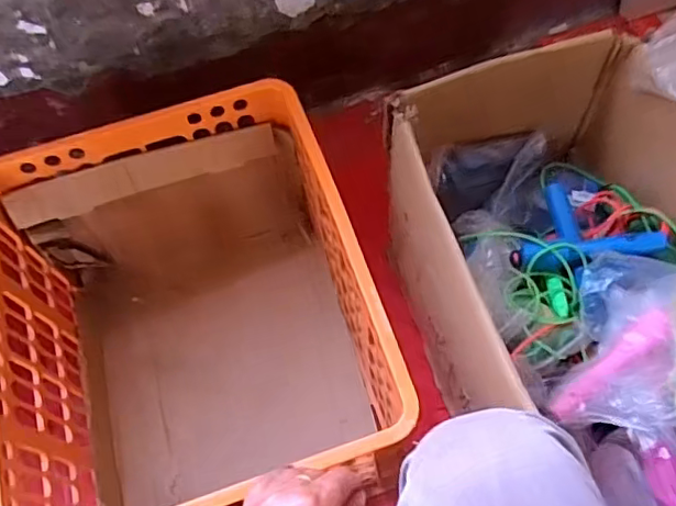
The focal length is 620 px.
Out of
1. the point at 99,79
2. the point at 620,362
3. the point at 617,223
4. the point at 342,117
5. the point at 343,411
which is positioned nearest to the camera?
the point at 620,362

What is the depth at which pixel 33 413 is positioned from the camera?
26.40 inches

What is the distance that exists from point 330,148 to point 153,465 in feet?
2.06

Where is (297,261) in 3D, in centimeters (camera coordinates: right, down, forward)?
(-6.2, 1.5, 96.7)

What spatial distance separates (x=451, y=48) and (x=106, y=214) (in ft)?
2.26

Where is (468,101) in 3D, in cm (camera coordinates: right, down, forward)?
(18.6, -21.3, 88.1)

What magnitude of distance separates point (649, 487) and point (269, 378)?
0.51m

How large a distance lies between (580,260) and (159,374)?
0.59m

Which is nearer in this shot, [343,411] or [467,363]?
[467,363]

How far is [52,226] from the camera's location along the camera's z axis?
0.81 m

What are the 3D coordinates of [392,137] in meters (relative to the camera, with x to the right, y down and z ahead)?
(0.065, -0.133, 0.729)

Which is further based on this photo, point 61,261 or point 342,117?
point 342,117

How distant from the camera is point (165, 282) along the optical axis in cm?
95.5

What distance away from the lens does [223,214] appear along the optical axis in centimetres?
90.2

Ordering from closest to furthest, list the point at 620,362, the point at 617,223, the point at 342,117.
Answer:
the point at 620,362 < the point at 617,223 < the point at 342,117

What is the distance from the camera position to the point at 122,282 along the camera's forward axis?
3.119 feet

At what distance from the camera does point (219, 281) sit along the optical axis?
38.39 inches

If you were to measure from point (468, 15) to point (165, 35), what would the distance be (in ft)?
1.74

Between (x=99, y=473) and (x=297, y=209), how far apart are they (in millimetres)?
456

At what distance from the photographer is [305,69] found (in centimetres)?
106.2

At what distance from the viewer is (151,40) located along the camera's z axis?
36.18 inches

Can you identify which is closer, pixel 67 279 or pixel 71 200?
pixel 71 200

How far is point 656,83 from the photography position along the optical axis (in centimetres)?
69.1
